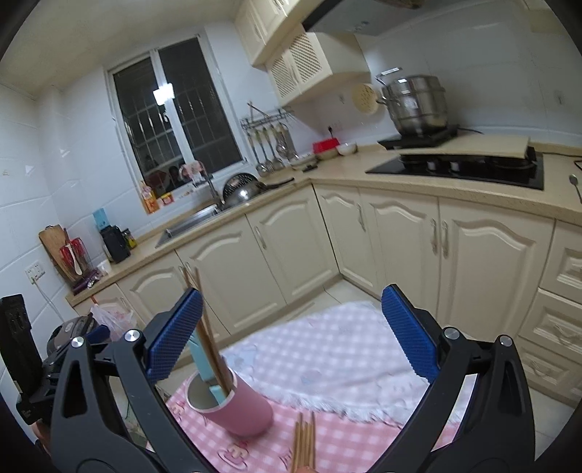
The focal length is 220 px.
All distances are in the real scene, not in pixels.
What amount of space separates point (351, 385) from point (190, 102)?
76.80 inches

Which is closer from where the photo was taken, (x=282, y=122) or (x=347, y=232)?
(x=347, y=232)

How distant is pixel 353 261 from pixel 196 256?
0.902 m

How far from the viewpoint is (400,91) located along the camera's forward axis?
716 mm

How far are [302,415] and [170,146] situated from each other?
1.826 meters

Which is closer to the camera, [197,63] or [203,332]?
[203,332]

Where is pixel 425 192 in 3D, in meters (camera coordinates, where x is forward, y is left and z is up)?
(0.633, -0.426, 0.103)

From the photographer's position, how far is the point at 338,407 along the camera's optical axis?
0.227 meters

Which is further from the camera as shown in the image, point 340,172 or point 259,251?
point 259,251

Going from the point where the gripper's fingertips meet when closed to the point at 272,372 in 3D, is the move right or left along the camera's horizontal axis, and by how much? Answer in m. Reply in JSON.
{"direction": "left", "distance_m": 0.036}

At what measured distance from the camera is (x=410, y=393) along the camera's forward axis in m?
0.204

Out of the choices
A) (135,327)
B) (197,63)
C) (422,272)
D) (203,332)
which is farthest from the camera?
(197,63)

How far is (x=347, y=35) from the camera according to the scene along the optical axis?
0.999 meters

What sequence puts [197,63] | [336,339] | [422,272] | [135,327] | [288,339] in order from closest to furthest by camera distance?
[336,339]
[288,339]
[422,272]
[135,327]
[197,63]

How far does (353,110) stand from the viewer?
1451 mm

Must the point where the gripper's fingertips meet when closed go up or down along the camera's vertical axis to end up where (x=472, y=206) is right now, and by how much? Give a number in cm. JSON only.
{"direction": "up", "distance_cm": 8.8}

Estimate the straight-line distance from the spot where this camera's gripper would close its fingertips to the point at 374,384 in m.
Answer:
0.250

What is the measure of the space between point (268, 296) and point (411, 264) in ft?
2.862

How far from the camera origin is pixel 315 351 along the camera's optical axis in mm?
342

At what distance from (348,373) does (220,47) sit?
2145 millimetres

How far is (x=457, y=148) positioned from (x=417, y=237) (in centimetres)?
36.6

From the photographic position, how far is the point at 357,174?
1.004 meters

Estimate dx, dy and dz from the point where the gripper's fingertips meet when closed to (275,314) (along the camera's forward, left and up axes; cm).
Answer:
(126.8, 11.9, -55.7)

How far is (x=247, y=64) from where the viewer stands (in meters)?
1.512

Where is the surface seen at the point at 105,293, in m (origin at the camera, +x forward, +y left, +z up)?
(0.899, 1.069, -0.393)

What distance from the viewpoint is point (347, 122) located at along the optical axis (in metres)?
1.575

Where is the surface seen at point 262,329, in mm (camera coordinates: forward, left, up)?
(1376, 204, -703)
